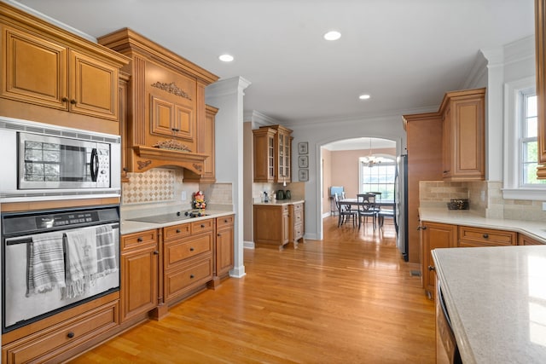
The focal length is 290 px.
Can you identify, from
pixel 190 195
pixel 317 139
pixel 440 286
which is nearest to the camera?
pixel 440 286

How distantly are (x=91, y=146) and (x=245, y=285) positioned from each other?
2296 mm

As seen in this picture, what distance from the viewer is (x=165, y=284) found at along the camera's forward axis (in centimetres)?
280

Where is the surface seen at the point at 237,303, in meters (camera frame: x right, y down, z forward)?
(-0.36, 1.26, 3.04)

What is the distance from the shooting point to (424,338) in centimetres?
236

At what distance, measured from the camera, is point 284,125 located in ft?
22.0

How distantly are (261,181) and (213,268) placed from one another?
254 centimetres

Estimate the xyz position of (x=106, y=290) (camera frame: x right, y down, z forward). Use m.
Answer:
(-1.28, 0.83, 2.26)

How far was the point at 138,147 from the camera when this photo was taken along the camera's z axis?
2723 mm

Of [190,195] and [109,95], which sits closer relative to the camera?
[109,95]

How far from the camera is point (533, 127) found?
2.88 metres

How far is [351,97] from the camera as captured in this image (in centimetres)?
473

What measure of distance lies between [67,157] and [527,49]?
13.5ft

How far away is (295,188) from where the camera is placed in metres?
6.66

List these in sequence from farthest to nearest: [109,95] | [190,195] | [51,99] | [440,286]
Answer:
[190,195] → [109,95] → [51,99] → [440,286]

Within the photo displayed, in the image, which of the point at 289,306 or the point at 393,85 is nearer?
the point at 289,306

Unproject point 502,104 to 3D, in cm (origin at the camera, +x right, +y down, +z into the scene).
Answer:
(235, -79, 302)

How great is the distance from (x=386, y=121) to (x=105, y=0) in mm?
4988

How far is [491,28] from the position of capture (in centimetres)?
263

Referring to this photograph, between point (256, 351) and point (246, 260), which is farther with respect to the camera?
point (246, 260)

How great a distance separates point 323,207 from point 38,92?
360 inches

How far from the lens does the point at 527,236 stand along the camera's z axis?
7.54 ft

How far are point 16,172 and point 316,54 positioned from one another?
2.75 metres
